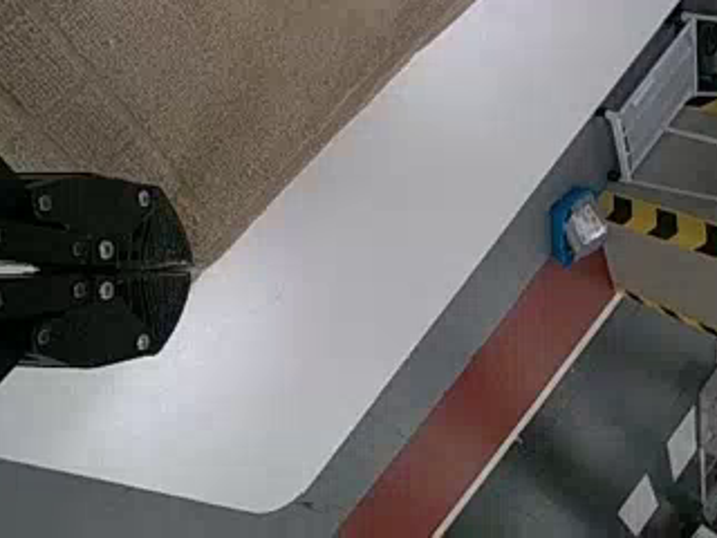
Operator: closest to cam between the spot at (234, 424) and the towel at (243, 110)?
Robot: The towel at (243, 110) is closer.
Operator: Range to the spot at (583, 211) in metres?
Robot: Close to 1.99 metres.
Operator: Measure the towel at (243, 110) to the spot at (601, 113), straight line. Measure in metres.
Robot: Close to 2.01 metres.
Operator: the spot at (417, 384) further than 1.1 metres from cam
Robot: Yes.
